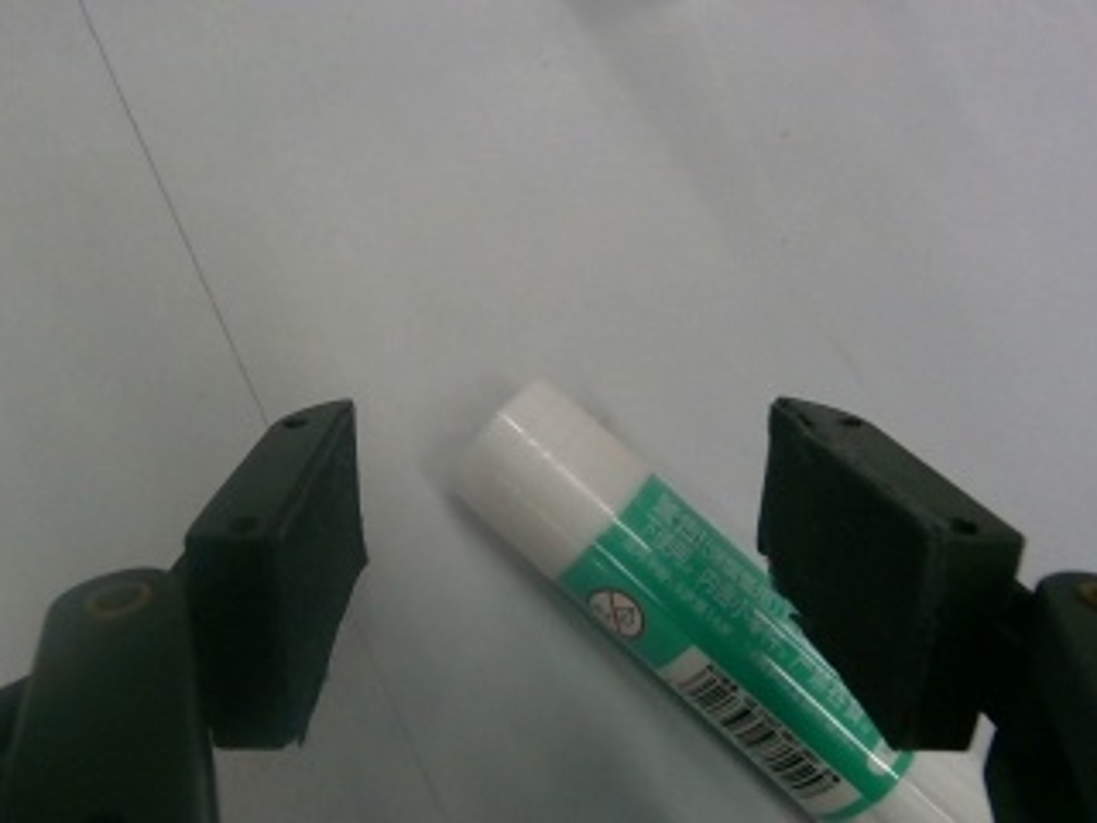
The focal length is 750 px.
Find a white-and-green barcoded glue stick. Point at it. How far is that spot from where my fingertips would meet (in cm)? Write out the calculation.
Where the fingertips would meet: at (554, 467), depth ≈ 11.2 cm
White-and-green barcoded glue stick: at (680, 601), depth ≈ 11.6 cm
Forward = object depth - fingertip depth = 11.6 - 11.2 = 0.4 cm
Right of the fingertips ≈ 2.0 cm
Down from the fingertips ≈ 2.1 cm
Total distance = sqrt(forward^2 + right^2 + down^2) = sqrt(0.4^2 + 2.0^2 + 2.1^2) = 2.9 cm
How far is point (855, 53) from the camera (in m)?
0.16
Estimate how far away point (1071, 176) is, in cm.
15.8
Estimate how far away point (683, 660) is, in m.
0.12
